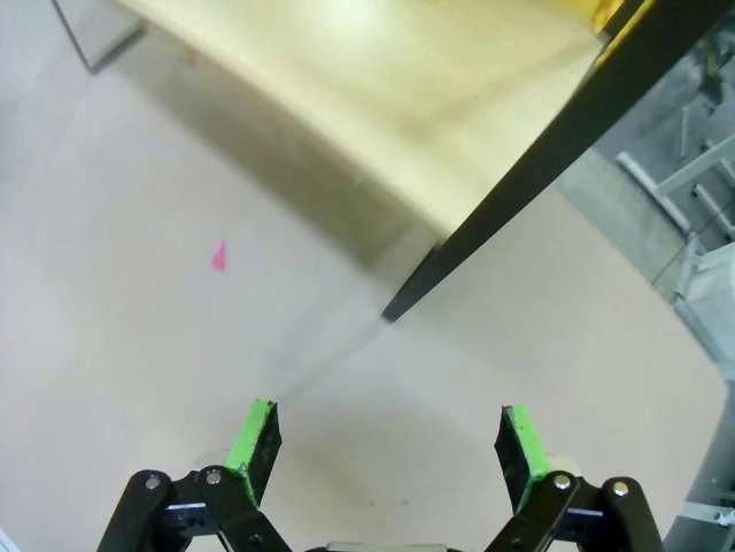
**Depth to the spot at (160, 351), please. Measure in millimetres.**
About 303 mm.

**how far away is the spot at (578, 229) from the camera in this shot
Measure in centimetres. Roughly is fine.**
The camera is 32 cm from the spot at (578, 229).

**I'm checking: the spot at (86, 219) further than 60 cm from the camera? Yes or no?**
no

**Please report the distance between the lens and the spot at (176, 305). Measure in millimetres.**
Approximately 311 mm.

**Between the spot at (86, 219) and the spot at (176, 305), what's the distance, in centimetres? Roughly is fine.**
Best guess: 14 cm.

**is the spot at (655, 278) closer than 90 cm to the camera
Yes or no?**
no

